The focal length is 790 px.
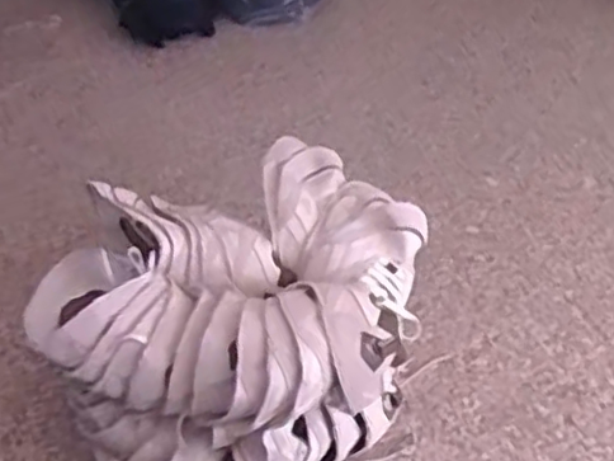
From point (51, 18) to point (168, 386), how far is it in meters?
0.956

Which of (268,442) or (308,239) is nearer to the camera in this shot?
(268,442)

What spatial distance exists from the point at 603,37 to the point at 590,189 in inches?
20.59

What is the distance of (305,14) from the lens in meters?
1.561

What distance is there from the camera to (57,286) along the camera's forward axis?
935 mm

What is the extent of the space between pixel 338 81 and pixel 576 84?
1.693ft

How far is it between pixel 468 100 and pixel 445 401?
2.058ft

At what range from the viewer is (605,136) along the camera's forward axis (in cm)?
134.8

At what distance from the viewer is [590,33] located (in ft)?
5.403

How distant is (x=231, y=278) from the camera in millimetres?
905

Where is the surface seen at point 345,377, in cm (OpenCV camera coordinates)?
(4.0, 15.1, 81.8)

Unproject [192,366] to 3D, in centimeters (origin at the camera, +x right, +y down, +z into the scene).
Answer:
(-12.0, 14.2, 84.2)

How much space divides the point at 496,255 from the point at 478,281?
0.058 m

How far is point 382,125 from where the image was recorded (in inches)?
55.43

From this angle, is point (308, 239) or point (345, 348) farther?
point (308, 239)

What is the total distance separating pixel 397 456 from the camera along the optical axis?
3.210ft

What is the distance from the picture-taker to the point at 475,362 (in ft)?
3.499

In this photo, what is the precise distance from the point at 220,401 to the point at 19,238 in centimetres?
64.3

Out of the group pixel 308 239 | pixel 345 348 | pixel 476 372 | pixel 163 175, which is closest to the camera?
pixel 345 348

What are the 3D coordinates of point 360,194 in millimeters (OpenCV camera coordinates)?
(66, -44, 965)

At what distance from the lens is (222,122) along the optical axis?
4.552 ft

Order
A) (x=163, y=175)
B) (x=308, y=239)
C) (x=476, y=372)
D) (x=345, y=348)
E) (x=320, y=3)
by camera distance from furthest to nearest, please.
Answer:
(x=320, y=3) → (x=163, y=175) → (x=476, y=372) → (x=308, y=239) → (x=345, y=348)

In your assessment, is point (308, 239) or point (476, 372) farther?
point (476, 372)
